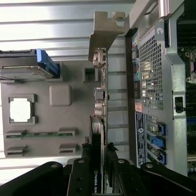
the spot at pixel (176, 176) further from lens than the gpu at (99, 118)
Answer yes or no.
no
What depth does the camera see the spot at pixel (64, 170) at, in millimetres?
About 102 millimetres.
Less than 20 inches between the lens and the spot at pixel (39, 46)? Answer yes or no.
yes
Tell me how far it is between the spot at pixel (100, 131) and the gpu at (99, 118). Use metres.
Looks like 0.017 metres.
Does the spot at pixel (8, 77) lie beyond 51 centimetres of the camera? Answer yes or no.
no
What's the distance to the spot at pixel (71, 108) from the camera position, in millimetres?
Estimated at 353 millimetres.
